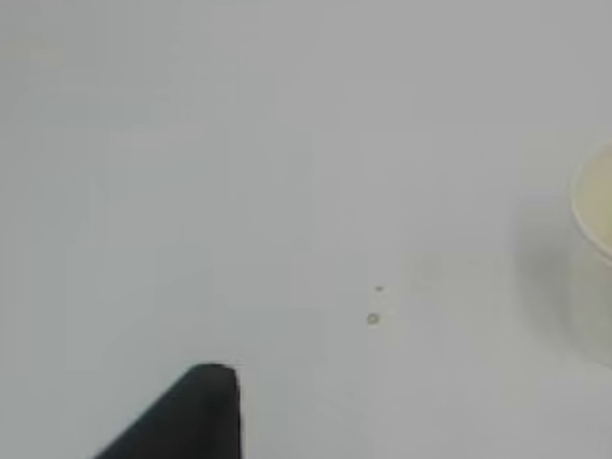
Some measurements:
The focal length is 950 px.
Prompt: Which sits further from the lens, the surface at (x=543, y=26) or the surface at (x=167, y=295)?
Response: It would be the surface at (x=543, y=26).

Prompt: Length of the straight line joining the surface at (x=113, y=152) and the surface at (x=227, y=419)? Round it.
Response: Roughly 0.44 meters.

Prompt: Quick one: depth of the surface at (x=45, y=239)? Round it.
Response: 0.50 meters.

Prompt: how about the surface at (x=227, y=419), is it farther than 0.3 meters from the camera
Response: no

